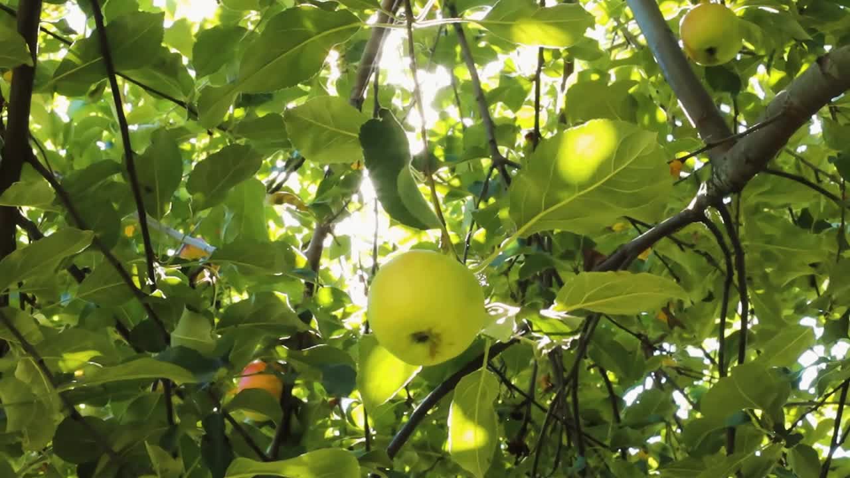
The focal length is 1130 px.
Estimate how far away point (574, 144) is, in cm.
61.8
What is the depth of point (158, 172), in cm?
85.2
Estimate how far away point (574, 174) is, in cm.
62.3
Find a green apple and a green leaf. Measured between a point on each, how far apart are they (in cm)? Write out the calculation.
Green apple: pixel (425, 307), depth: about 59.9 cm
Green leaf: pixel (590, 179), depth: about 62.4 cm
Offset across the image: about 11.4 cm
Depth offset = 62.4 - 59.9 = 2.5 cm
Straight-line distance = sqrt(offset across the image^2 + depth offset^2) = sqrt(11.4^2 + 2.5^2) = 11.7 cm
